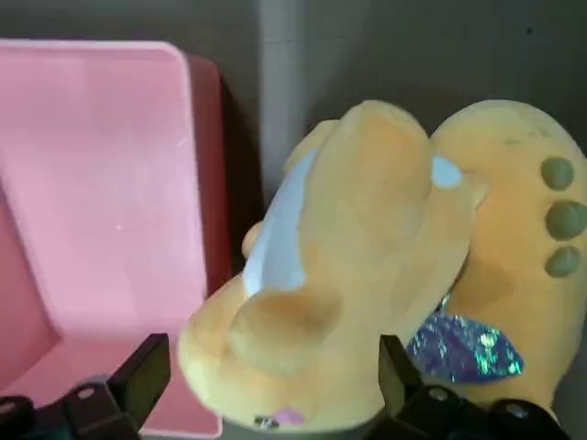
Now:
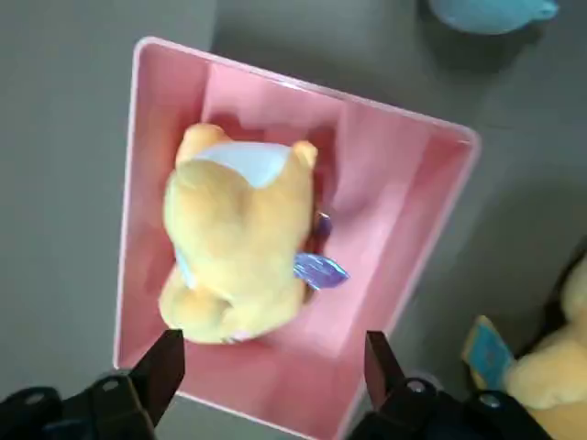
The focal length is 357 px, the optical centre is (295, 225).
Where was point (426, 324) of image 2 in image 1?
hidden
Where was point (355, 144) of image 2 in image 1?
[144, 106]
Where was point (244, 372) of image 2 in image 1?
hidden
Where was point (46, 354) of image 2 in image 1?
out of view
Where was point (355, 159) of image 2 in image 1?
[152, 123]
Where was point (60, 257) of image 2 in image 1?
out of view
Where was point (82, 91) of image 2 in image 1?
out of view
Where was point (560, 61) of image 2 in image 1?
out of view
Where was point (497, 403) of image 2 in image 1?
on the gripper
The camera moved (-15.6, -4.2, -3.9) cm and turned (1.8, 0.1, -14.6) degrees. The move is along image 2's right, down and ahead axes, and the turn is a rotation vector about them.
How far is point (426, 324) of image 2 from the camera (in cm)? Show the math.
Same point in image 1: hidden, so can't triangulate
Depth ≈ 39.8 cm
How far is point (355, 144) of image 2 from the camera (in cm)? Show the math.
Same point in image 1: (144, 106)
Lens distortion: small
Corrected for the turn = (144, 106) rotated by (-1.8, -0.1, 14.6) degrees = (178, 84)
Shift in x = 178 − 355 = -177 px
Pixels from centre = 178 − 295 = -117 px
Depth = (focal length × move right − pixels from centre × move ahead) ÷ shift = (357 × (-15.6) − (-117) × (-3.9)) ÷ (-177) = (-5569.2 − 456.3) ÷ (-177) = -6025.5 ÷ (-177) = 34.0 cm
